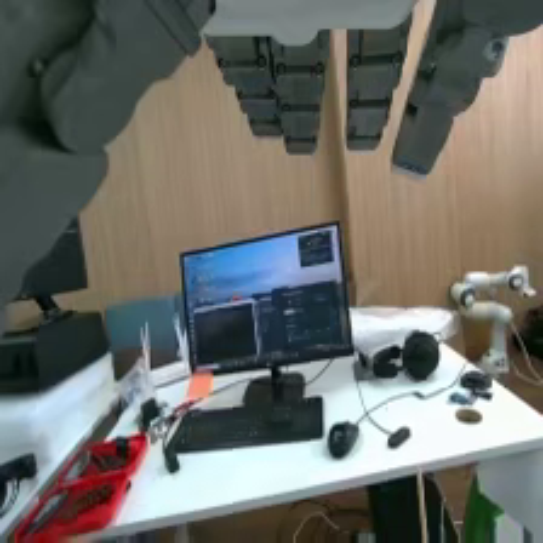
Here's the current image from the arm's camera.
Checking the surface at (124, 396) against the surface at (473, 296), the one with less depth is the surface at (124, 396).
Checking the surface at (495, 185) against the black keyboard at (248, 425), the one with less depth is the black keyboard at (248, 425).
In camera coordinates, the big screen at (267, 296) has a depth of 1099 mm.
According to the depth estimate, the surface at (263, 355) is 1098 mm from the camera.
